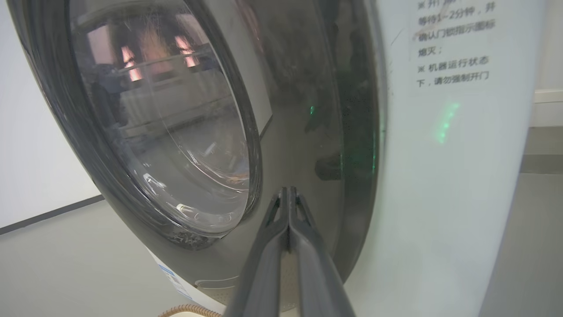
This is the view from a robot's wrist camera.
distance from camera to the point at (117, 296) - 61.0 centimeters
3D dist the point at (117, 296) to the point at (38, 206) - 103.0 centimeters
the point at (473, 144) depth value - 8.7 centimeters
